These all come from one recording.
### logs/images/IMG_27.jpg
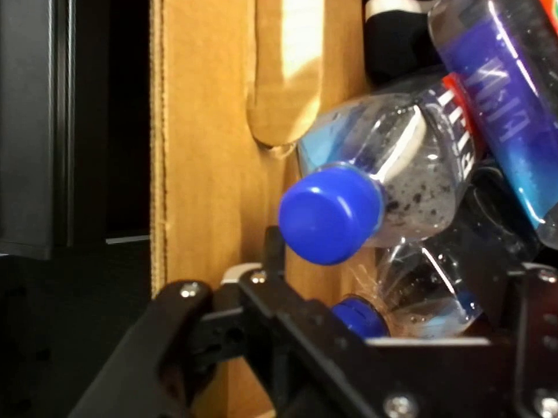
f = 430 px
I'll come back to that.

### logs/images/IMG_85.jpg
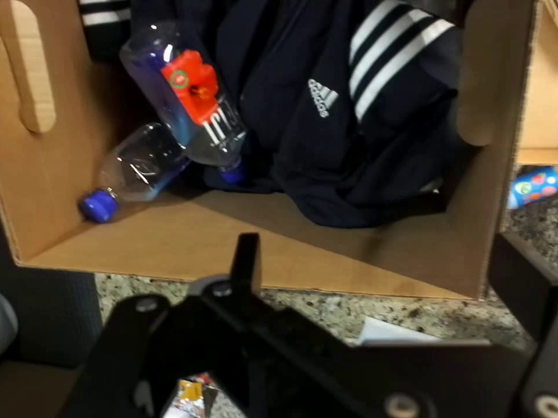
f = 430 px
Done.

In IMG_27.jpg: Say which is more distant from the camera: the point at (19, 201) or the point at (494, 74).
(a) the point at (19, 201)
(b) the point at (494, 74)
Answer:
a
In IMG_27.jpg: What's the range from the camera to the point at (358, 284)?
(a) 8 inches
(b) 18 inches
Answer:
a
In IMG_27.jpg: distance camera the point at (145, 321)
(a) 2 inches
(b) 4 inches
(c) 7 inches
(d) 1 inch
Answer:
b
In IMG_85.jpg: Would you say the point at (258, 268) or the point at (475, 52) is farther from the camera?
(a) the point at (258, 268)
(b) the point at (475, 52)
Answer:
b
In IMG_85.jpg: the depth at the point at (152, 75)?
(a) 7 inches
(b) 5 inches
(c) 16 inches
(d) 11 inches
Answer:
c
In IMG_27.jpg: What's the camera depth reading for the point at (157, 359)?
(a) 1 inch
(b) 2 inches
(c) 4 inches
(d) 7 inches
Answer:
c
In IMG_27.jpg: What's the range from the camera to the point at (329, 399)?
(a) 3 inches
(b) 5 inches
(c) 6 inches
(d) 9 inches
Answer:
a
